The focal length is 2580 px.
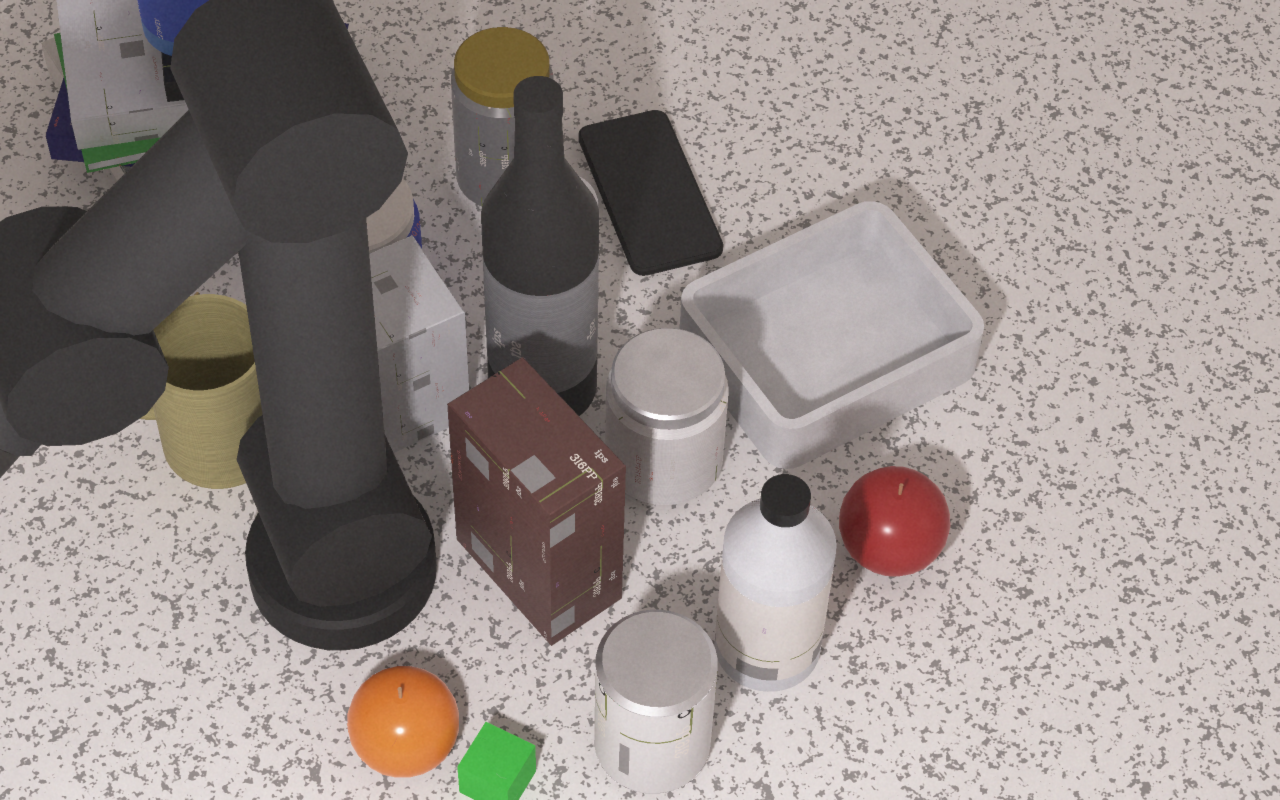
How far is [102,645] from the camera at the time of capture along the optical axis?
168.2 cm

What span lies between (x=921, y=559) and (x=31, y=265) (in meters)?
0.603

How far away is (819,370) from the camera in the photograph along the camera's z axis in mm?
1818

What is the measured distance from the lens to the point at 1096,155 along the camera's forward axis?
76.47 inches

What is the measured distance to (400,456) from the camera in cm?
177.2

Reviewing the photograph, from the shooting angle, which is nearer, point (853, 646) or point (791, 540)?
point (791, 540)

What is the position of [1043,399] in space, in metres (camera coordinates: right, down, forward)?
(0.283, 0.000, 1.811)

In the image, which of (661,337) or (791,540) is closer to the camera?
(791,540)

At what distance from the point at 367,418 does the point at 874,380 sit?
0.392 metres

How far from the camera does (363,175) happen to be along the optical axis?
4.360ft

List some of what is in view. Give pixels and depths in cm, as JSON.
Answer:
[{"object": "jar", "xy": [490, 103], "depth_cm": 180.1}, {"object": "bottle", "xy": [774, 587], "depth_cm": 156.9}]

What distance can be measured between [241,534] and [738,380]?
0.351 meters

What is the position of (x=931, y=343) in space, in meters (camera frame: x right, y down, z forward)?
(0.207, -0.040, 1.834)

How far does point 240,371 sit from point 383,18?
0.371 m

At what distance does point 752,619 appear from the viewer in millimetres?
1604

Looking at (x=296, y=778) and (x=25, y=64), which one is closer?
(x=296, y=778)

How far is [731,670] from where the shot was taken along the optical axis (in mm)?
1671

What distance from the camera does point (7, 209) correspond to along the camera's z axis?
1.890 m
